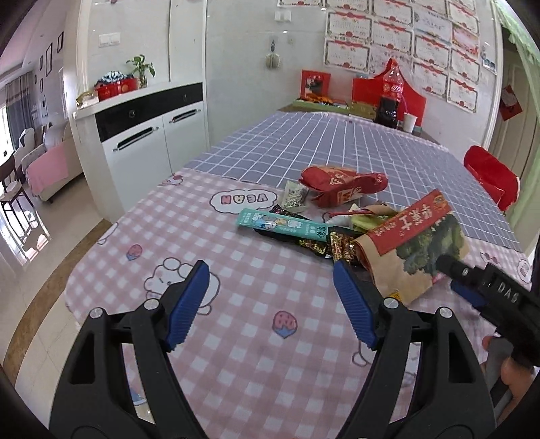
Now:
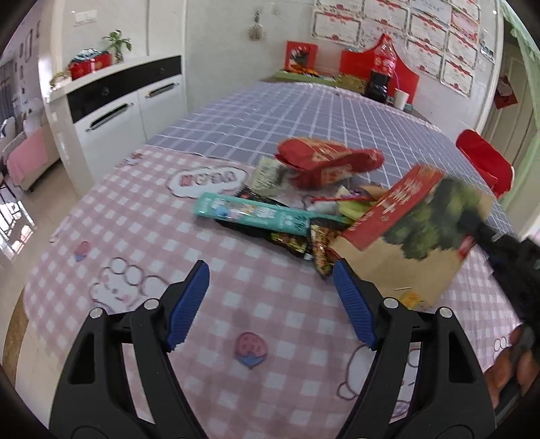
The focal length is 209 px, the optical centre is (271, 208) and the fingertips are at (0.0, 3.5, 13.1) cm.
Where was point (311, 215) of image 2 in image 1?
[329, 225]
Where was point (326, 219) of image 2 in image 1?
[341, 228]
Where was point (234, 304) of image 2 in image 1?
[271, 291]
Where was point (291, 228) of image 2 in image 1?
[314, 235]
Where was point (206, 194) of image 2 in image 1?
[245, 209]
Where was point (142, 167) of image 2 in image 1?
[184, 187]
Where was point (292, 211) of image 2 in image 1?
[314, 223]
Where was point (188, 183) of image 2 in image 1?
[228, 202]
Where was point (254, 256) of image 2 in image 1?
[285, 256]
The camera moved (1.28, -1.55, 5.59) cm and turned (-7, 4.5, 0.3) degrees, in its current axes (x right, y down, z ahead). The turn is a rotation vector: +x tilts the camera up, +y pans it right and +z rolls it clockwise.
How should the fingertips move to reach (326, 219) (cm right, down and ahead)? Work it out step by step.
In image 1: (341, 228)
Lens distortion: small
With the camera's turn undone = (341, 228) rotated by (7, -4.5, -0.3) degrees = (323, 202)
Disparity in y = 202 − 219 = -17 px
Pixels from centre = 202 − 208 = -6 px
Depth = (focal length × move down − pixels from centre × move ahead) ÷ disparity = (209 × (-1.55) − (-6) × 5.59) ÷ (-17) = (-323.95 − (-33.54)) ÷ (-17) = -290.41 ÷ (-17) = 17.1 cm
Right of the camera = (x − centre x) × depth ÷ focal length = (326 − 271) × 17.1 ÷ 209 = 4.5 cm
Down from the camera = (y − centre y) × depth ÷ focal length = (219 − 208) × 17.1 ÷ 209 = 0.9 cm
From the fingertips = (right, down, depth) − fingertips = (4.5, 0.9, 17.1) − (0.0, 3.5, 13.1) = (4.5, -2.6, 4.0) cm
Would the fingertips close on that exact spot? no
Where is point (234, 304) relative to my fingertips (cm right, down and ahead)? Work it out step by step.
In image 1: (271, 291)
Lens distortion: too large to triangulate
Estimated depth ≈ 14.0 cm
Right of the camera ≈ -2.8 cm
Down from the camera ≈ 7.1 cm
From the fingertips = (right, down, depth) − fingertips = (-2.8, 7.1, 14.0) − (0.0, 3.5, 13.1) = (-2.8, 3.6, 0.9) cm
Would the fingertips close on that exact spot? no
